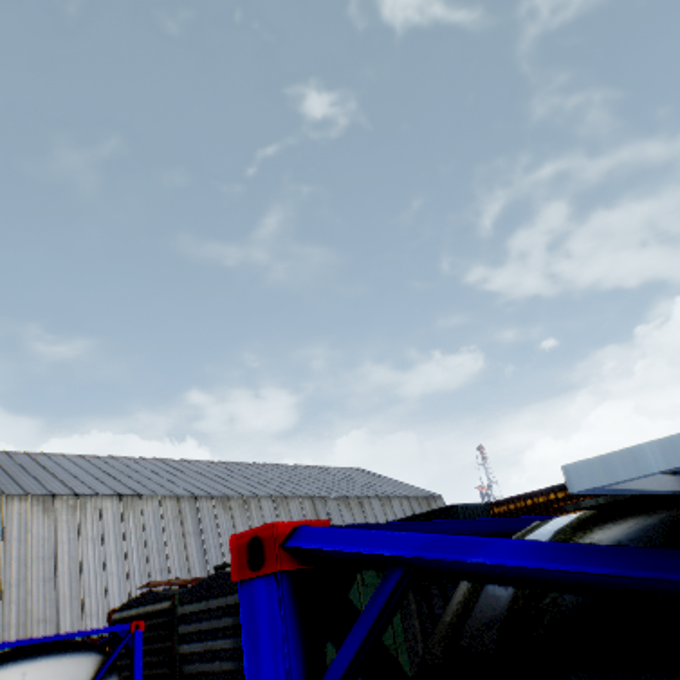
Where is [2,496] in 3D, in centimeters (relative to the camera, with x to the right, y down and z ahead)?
(-2017, 952, 3424)

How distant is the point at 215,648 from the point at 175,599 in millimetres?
1792

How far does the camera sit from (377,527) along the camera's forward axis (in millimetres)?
1959

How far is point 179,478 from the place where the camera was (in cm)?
4771

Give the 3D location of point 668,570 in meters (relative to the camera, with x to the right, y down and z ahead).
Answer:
(0.64, 0.46, 1.18)

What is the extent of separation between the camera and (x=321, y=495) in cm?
5208

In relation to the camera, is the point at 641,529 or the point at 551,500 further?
the point at 551,500

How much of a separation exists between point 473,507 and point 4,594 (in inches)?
1002

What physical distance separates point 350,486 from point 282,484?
345 inches

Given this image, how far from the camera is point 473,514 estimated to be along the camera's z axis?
27.1 meters

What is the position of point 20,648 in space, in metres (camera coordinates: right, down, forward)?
(-4.74, 4.60, 8.61)

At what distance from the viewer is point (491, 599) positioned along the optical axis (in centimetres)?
174

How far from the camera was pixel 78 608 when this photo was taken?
33471mm

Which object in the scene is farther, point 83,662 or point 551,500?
point 551,500

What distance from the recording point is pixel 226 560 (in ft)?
137

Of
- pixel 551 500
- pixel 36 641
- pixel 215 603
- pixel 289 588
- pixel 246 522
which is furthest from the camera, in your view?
pixel 246 522

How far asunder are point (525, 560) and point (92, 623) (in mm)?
38822

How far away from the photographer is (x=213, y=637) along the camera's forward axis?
11963 millimetres

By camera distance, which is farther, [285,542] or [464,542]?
[285,542]

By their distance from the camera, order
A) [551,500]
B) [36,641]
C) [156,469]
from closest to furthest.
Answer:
[36,641] → [551,500] → [156,469]

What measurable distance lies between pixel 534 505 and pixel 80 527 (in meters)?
27.1

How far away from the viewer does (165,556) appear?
38798mm

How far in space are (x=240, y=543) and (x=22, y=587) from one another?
123ft
